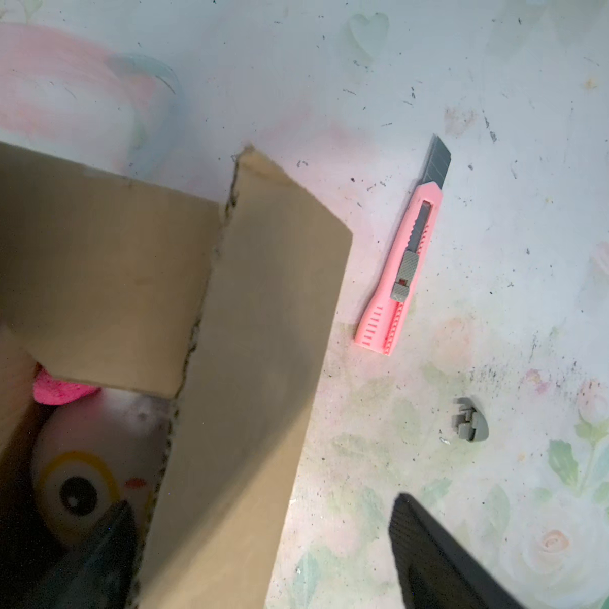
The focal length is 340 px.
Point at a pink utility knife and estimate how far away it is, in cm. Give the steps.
Location: (380, 326)
Edge pixels: (371, 349), (449, 152)
Span in pixels = sqrt((449 - 371)**2 + (349 - 152)**2) = 212 px
Physical span ~ 17.2 cm
Distance = focal length * physical span / span in pixels = 340 * 17.2 / 212 = 27.6 cm
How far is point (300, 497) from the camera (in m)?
0.307
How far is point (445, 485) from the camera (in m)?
0.323
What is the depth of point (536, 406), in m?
0.328
